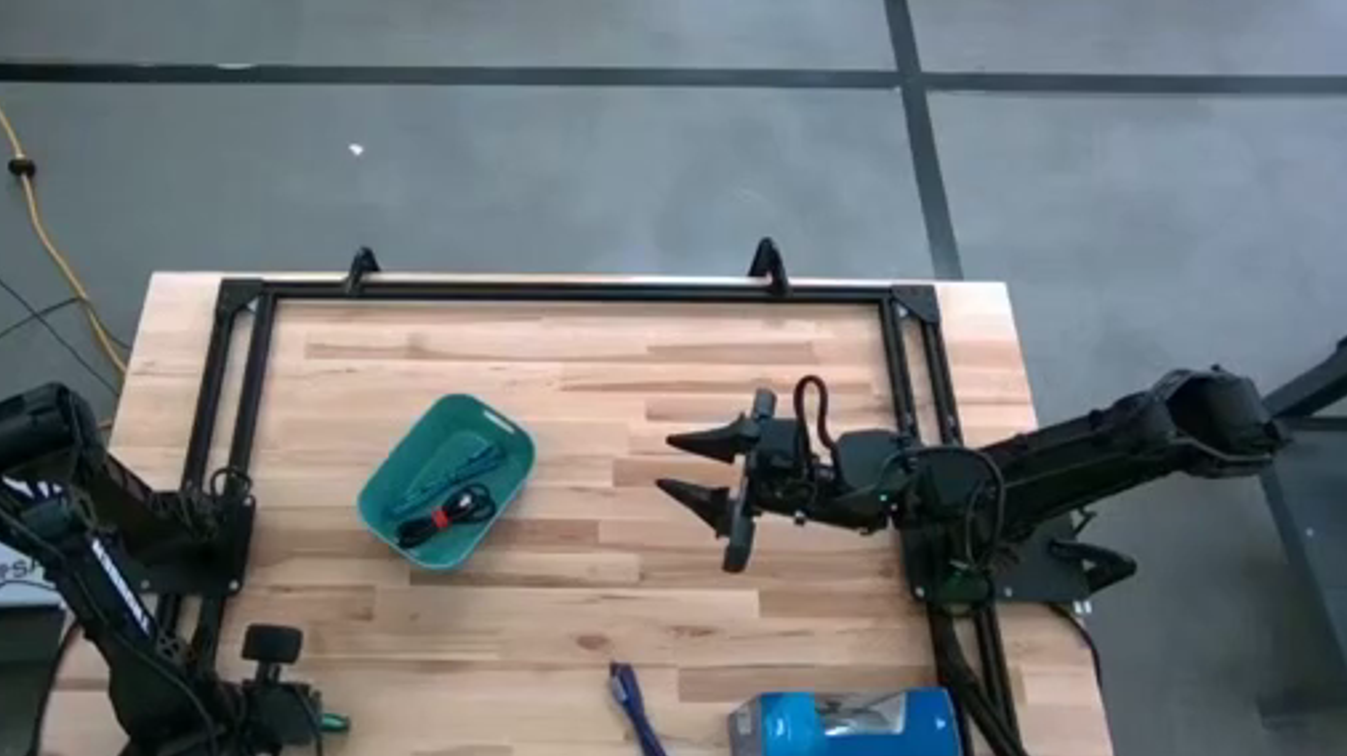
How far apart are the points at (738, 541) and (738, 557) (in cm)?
1.8
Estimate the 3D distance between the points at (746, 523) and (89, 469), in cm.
55.1
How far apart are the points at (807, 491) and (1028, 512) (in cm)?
26.7
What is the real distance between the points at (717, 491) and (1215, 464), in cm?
40.8
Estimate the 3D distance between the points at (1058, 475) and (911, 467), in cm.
14.9
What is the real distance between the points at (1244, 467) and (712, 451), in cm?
44.6
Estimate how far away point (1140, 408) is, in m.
0.702
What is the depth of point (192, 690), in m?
0.714
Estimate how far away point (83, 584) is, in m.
0.661
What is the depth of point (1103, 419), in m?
0.718
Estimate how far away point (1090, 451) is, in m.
0.716
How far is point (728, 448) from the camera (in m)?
0.841
